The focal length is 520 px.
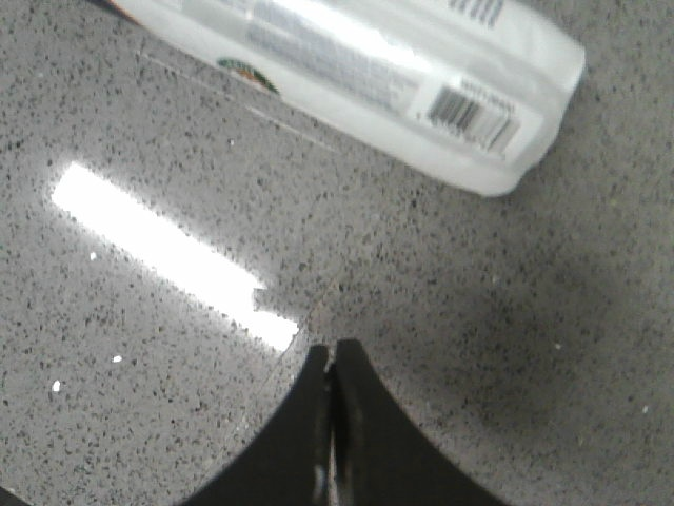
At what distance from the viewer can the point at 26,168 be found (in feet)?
0.83

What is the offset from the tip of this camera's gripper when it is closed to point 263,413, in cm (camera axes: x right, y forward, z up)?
(-3.7, 14.0, -5.3)

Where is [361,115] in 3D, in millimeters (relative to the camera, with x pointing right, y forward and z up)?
(11, 195, 47)

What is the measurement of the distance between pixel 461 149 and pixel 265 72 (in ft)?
0.26

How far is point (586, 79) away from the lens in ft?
0.83

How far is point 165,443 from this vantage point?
0.26 metres

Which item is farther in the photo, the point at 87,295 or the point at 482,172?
the point at 87,295

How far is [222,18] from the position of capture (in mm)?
185

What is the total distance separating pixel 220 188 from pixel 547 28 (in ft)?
0.51

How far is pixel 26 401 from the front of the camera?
256 millimetres

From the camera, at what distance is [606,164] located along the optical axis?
0.26m

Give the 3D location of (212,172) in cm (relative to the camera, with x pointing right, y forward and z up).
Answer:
(-5.9, 25.4, 3.3)

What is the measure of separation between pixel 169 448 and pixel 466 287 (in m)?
0.17

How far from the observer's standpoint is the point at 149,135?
9.97 inches

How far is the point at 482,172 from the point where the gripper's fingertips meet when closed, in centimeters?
11.3

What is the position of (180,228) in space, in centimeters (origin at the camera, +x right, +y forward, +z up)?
(-7.5, 25.5, 0.6)

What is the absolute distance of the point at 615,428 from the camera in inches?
10.13

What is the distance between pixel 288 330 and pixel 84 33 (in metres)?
0.17

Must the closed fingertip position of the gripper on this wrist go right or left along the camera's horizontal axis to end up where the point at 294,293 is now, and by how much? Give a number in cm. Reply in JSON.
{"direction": "left", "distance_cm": 2.2}

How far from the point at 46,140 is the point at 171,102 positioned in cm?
6.3

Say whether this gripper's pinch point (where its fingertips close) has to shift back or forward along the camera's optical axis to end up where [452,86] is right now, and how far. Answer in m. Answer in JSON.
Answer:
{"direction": "forward", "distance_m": 0.067}

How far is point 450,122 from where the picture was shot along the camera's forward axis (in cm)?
18.8

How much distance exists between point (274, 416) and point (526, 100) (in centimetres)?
14.9

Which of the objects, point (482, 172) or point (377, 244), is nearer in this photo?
point (482, 172)

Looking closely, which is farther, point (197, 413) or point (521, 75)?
point (197, 413)
